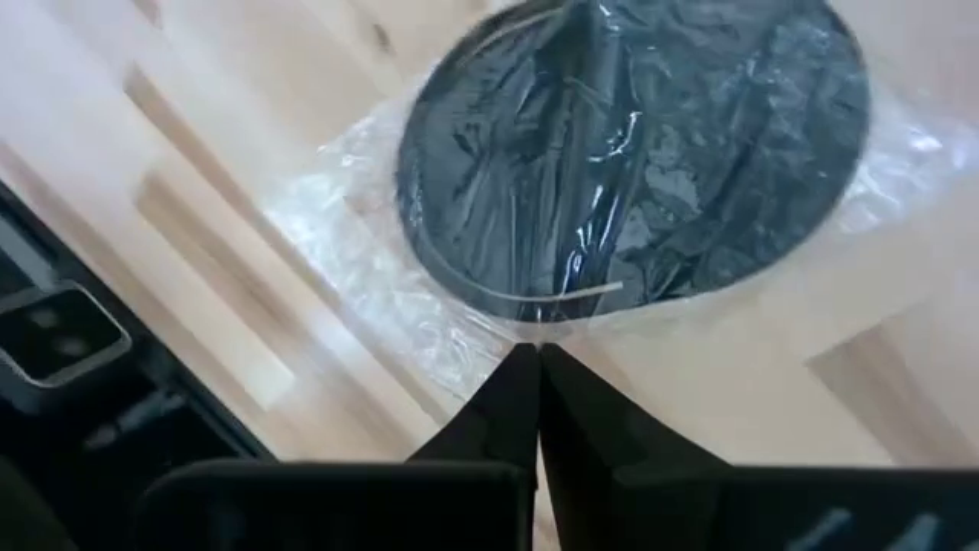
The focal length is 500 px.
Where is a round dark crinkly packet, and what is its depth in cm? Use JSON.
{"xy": [637, 129], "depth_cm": 14.8}
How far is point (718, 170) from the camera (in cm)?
14.7
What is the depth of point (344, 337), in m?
0.219
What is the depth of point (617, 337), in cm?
17.9
